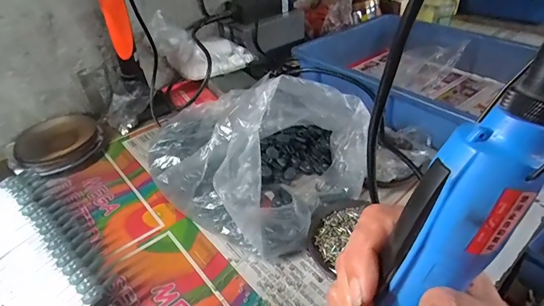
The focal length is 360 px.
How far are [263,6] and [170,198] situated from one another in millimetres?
460

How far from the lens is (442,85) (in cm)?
67.2

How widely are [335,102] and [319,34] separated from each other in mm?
458

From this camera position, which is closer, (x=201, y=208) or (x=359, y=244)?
(x=359, y=244)

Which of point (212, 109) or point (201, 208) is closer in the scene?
point (201, 208)

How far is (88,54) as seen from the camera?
60.8 centimetres

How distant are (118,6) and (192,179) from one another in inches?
12.19

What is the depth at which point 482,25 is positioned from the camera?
93.7 centimetres

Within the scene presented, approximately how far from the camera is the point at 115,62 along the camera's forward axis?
2.073 ft

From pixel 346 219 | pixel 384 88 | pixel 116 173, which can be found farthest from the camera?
pixel 116 173

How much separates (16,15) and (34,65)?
74mm

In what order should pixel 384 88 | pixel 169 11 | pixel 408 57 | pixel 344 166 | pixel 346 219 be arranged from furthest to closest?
1. pixel 408 57
2. pixel 169 11
3. pixel 344 166
4. pixel 346 219
5. pixel 384 88

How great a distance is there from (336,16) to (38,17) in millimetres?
561

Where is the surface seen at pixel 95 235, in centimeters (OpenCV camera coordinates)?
(-21.0, 9.8, 42.8)

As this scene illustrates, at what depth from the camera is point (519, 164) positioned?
119 millimetres

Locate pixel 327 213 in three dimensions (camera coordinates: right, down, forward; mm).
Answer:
(64, 70, 417)

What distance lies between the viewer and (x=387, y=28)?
82.6 cm

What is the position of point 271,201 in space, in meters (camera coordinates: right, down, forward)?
(-0.001, 0.060, 0.452)

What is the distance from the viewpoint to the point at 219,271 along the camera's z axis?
1.231 feet

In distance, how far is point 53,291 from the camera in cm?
33.5

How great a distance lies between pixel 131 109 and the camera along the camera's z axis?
63.1 centimetres

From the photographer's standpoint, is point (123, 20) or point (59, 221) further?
point (123, 20)

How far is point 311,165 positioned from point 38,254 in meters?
0.334
